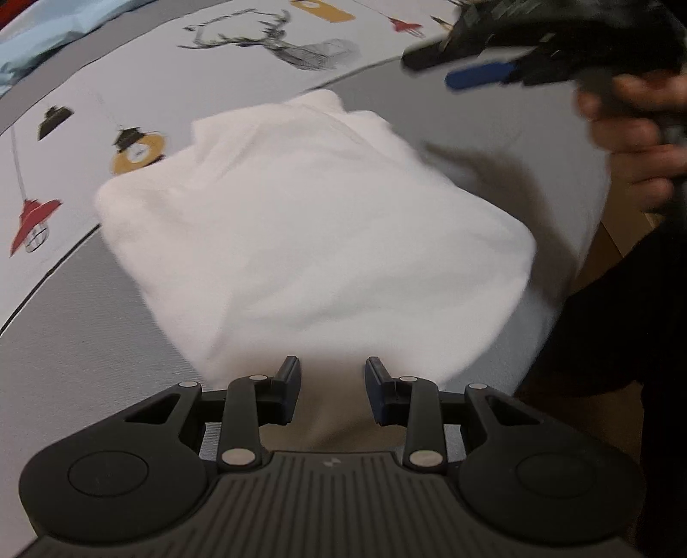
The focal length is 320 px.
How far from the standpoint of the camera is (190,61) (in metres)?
0.30

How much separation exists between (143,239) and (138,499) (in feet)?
0.53

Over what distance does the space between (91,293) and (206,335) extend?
122 millimetres

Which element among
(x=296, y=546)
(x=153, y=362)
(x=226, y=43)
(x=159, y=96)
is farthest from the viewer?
(x=226, y=43)

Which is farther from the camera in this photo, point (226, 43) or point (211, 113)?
point (226, 43)

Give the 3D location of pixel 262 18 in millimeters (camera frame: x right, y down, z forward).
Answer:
(-114, -417, 357)

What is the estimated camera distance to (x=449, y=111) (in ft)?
1.09

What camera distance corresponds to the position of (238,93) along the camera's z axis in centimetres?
28.4

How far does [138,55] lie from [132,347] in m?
0.41

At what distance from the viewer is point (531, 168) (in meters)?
0.32

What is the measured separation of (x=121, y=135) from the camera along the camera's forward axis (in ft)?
0.80

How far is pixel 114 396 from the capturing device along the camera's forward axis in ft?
0.57

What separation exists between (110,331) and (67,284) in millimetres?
63

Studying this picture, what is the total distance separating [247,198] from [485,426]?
0.17m

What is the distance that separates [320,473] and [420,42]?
22.56 inches

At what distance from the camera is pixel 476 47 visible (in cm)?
13.3

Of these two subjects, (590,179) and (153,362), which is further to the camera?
(590,179)

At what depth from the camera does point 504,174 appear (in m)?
0.31

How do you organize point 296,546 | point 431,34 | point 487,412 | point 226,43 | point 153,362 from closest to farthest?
point 296,546 < point 487,412 < point 153,362 < point 226,43 < point 431,34

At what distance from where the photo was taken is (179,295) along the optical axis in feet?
0.53

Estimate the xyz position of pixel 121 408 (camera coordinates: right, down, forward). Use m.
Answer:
(-0.146, 0.083, 0.171)

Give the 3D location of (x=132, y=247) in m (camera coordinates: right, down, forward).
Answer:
(-0.122, -0.024, 0.164)

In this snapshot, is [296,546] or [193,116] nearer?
[296,546]
